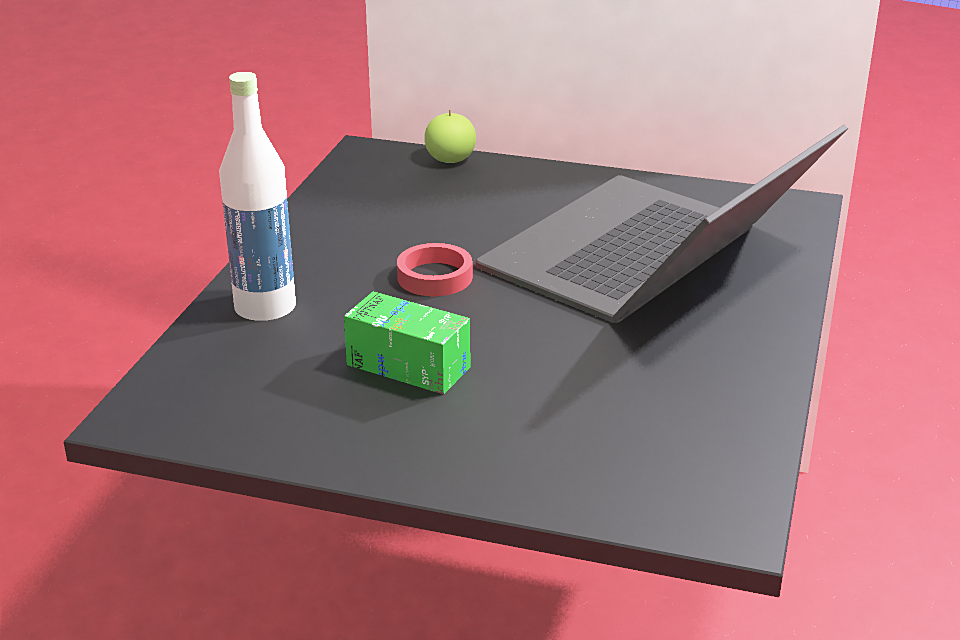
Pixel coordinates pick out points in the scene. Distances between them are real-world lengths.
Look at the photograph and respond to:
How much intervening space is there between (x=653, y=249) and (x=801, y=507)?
0.727 metres

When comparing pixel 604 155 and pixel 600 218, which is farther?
pixel 604 155

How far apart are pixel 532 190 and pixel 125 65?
243.2cm

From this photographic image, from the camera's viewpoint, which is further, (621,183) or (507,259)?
(621,183)

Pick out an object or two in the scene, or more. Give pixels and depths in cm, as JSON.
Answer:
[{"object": "laptop", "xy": [633, 240], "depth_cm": 183.8}]

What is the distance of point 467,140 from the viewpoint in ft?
6.690

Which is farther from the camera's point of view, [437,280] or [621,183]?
[621,183]

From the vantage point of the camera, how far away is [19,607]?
2131mm

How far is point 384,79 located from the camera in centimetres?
225.7

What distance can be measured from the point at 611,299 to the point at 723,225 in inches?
6.61

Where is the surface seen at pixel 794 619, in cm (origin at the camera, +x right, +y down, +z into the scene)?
(47.8, 45.6, 210.4)

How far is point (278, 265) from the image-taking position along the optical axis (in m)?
1.663

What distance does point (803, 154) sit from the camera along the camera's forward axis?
5.480 feet

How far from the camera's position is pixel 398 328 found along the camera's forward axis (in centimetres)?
154.7

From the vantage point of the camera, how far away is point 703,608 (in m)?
2.125

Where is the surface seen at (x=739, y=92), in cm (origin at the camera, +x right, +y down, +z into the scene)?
(39.3, -34.5, 209.7)

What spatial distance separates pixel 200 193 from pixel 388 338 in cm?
191.7

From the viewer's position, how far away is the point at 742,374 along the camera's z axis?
62.51 inches
